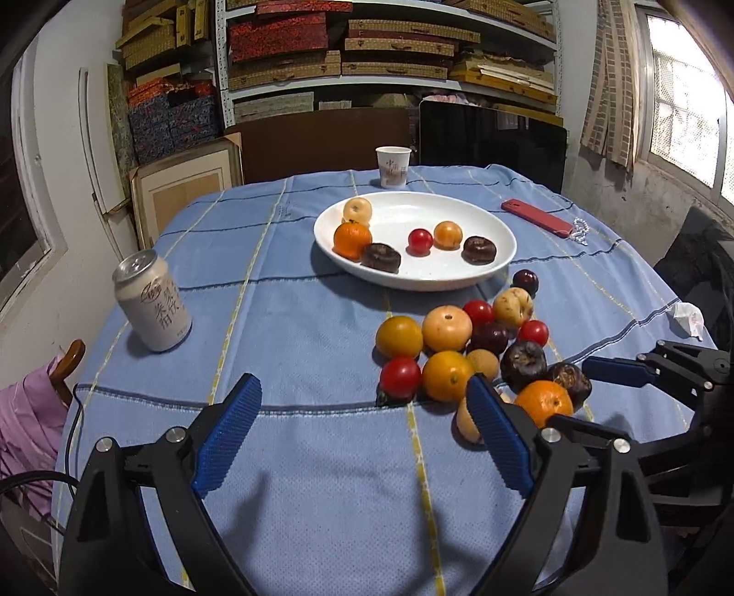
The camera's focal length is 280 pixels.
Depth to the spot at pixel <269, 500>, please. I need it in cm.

14.0 centimetres.

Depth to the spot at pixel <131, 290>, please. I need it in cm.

18.5 centimetres.

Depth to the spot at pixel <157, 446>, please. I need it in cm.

6.0 centimetres.

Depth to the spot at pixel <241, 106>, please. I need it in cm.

102.2 centimetres.

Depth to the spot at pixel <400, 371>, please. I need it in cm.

19.0 centimetres.

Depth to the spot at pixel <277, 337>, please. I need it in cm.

25.0 centimetres.

